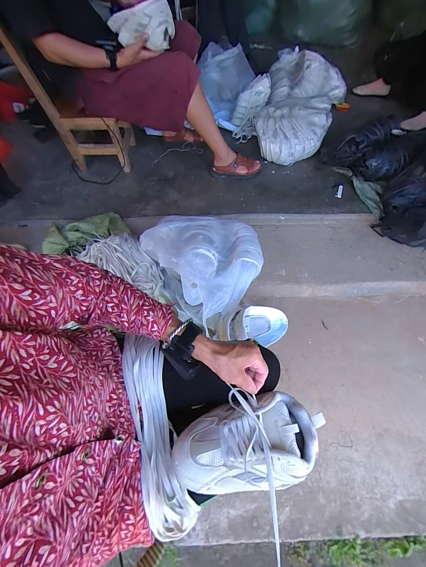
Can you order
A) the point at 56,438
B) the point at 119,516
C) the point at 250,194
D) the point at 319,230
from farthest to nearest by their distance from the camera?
the point at 250,194 → the point at 319,230 → the point at 119,516 → the point at 56,438

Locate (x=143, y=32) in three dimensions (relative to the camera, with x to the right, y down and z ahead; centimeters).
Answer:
(-31.8, -115.1, 102.1)

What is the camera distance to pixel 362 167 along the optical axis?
1.161 meters

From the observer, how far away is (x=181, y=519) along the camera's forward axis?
1.085ft

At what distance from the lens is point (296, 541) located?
616 millimetres

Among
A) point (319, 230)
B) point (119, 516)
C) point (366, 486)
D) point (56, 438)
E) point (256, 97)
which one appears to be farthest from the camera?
point (256, 97)

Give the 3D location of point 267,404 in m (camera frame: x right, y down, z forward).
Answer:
(0.085, 0.189, 0.347)

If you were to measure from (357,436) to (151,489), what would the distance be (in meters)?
0.714

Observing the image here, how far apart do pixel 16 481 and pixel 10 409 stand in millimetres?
53

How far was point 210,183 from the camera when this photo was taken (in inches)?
52.49

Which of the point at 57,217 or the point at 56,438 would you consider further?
the point at 57,217

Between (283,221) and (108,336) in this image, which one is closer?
(108,336)

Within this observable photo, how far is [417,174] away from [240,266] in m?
1.026

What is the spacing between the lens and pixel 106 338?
42.4 centimetres

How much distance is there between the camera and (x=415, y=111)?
1.816m

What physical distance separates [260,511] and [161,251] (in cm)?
84.1

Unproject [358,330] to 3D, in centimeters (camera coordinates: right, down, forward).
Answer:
(58.1, 18.9, 88.9)

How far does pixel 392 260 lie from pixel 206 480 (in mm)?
1159

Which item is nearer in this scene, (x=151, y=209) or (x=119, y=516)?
(x=119, y=516)

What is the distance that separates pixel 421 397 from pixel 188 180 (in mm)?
1470

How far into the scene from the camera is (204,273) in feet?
2.625

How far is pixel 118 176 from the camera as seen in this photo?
1365mm

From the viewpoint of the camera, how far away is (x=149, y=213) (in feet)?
3.839
